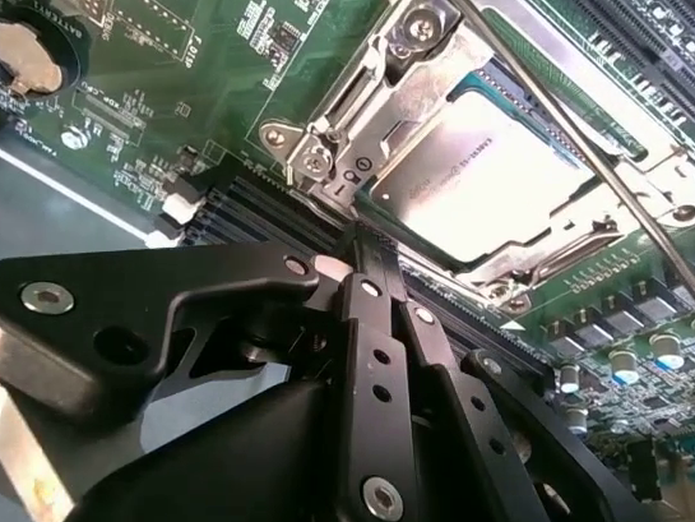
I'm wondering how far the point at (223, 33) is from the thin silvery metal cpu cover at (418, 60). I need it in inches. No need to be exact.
2 inches
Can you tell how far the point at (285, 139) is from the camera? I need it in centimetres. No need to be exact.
14 centimetres
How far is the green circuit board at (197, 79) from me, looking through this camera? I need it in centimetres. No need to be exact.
13 centimetres
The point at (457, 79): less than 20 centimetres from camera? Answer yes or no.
Yes
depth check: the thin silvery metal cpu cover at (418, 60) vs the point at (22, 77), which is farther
The point at (22, 77)
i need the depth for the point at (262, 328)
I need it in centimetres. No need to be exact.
11 centimetres
